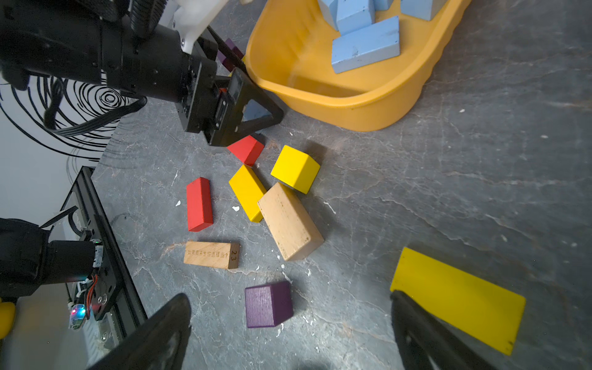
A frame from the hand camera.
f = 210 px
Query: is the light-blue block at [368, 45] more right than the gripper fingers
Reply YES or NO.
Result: YES
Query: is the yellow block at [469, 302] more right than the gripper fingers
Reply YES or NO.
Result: YES
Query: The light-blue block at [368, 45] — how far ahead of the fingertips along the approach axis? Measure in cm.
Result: Still 16.1 cm.
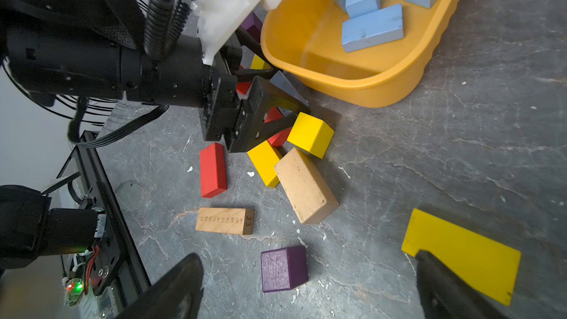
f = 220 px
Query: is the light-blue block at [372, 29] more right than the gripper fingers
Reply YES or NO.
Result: YES
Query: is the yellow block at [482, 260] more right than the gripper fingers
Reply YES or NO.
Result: YES
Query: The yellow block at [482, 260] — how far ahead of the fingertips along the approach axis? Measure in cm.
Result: Still 2.8 cm.
